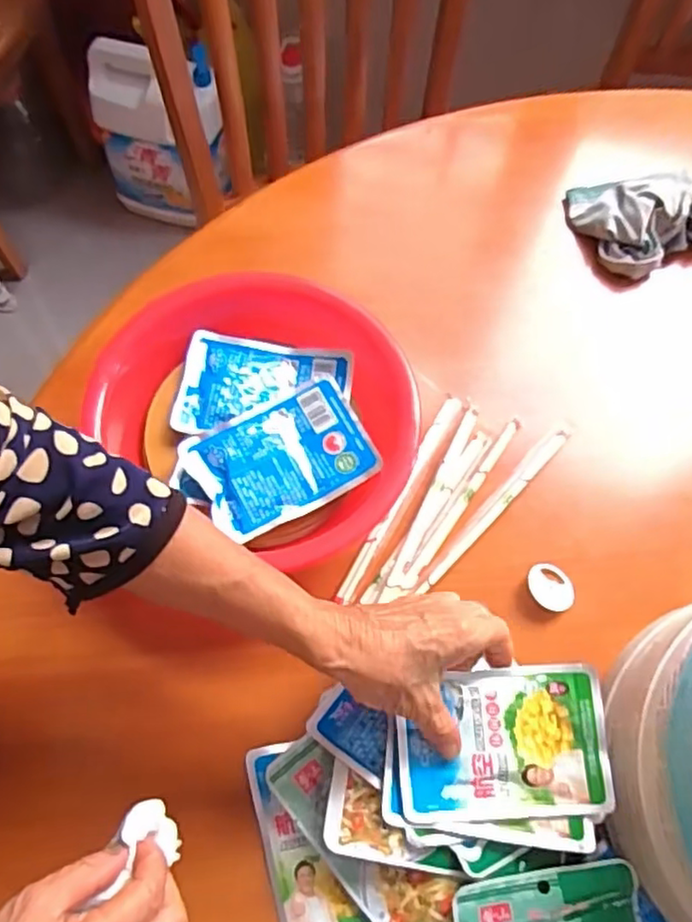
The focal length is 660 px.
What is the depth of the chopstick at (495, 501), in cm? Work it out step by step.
Edge pixels: (564, 428), (418, 591)
Actual size ~ 16.6 cm
Size in pixels = sqrt((564 - 418)**2 + (591 - 428)**2) = 219 px
Depth = focal length * actual size / size in pixels = 660 * 16.6 / 219 = 50.0 cm
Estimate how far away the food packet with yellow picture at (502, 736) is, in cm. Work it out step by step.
Edge pixels: (397, 745), (606, 745)
Actual size ~ 12.9 cm
Size in pixels = 606 - 397 = 209 px
Depth = focal length * actual size / size in pixels = 660 * 12.9 / 209 = 40.7 cm
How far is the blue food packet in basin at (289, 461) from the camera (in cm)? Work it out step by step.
Edge pixels: (189, 501), (358, 419)
Actual size ~ 13.6 cm
Size in pixels = sqrt((358 - 189)**2 + (501 - 419)**2) = 188 px
Depth = focal length * actual size / size in pixels = 660 * 13.6 / 188 = 47.7 cm
